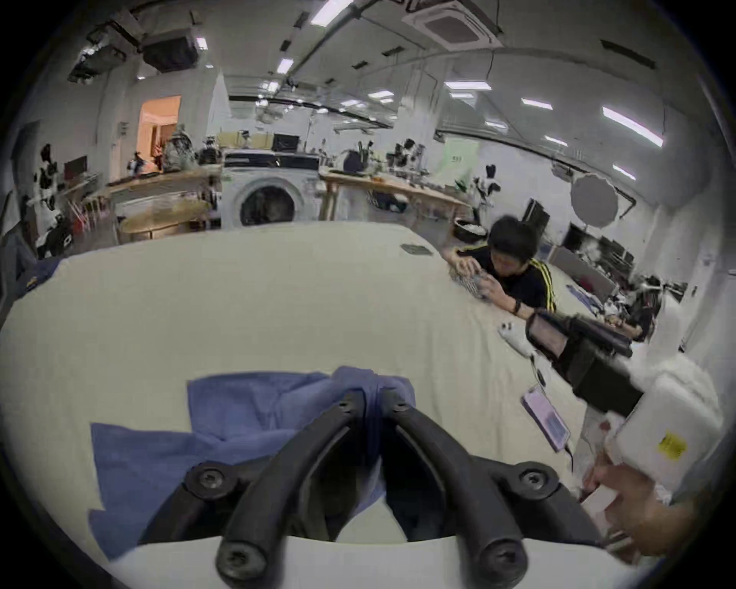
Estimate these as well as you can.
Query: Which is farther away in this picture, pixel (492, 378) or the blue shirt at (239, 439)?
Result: Pixel (492, 378).
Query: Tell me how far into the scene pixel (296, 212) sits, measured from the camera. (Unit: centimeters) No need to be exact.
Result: 131 cm.
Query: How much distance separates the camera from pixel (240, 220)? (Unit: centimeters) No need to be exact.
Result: 114 cm.
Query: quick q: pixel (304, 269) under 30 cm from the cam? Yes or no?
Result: No.
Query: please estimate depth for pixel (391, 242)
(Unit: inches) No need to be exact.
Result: 36 in.
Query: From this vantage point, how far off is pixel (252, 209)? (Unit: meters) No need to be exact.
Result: 1.16 m.
